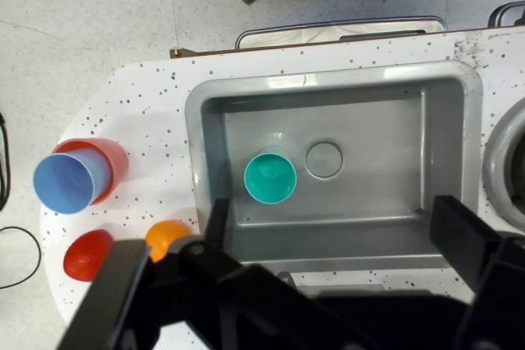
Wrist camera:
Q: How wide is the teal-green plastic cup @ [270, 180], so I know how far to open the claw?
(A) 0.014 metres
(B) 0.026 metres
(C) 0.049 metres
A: (C)
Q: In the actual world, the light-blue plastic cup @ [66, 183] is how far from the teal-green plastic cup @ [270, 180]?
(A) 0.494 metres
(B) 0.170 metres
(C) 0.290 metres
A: (B)
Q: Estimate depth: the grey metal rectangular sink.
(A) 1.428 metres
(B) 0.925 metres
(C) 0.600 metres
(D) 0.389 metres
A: (D)
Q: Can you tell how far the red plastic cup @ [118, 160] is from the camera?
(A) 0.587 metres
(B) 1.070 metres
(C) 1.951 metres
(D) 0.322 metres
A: (D)
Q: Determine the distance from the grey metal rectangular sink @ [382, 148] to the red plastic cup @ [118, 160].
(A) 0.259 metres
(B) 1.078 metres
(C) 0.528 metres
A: (A)
